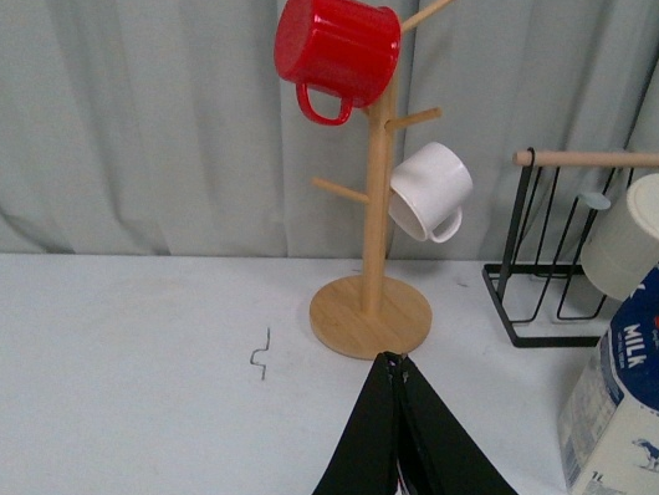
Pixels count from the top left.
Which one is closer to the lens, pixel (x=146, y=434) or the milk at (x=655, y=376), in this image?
milk at (x=655, y=376)
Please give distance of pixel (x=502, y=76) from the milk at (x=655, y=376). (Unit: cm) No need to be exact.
30
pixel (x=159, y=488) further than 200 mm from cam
Yes.
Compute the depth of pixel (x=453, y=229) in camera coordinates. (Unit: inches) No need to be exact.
19
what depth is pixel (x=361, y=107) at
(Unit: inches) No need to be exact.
15
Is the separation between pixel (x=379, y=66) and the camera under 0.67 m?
Yes.
